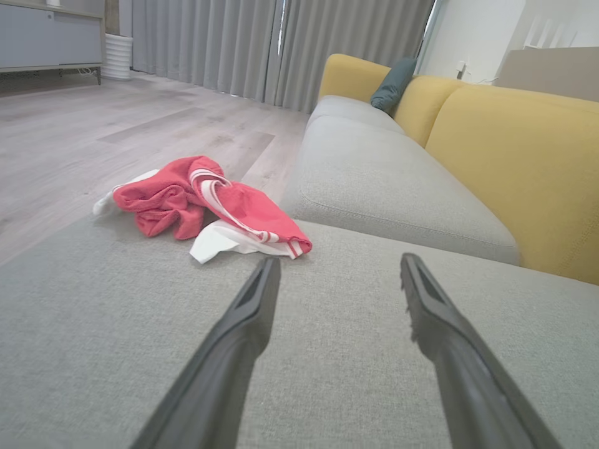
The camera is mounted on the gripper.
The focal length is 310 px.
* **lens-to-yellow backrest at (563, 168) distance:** 61.9 centimetres.
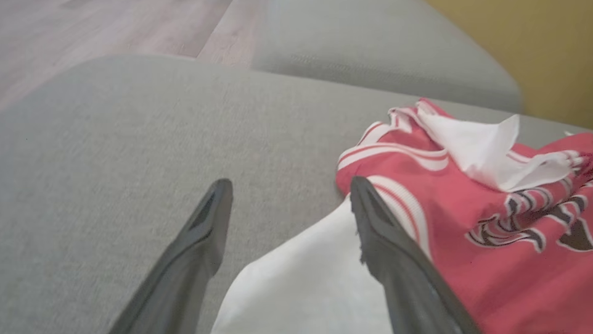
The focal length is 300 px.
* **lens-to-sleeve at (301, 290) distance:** 14.9 centimetres.
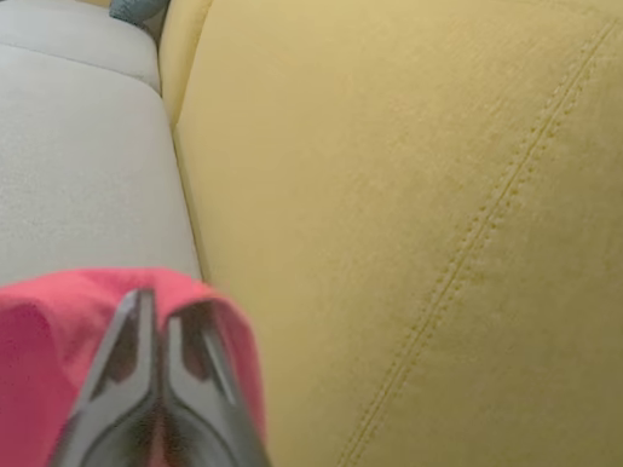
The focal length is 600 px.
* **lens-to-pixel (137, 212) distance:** 65.1 centimetres.
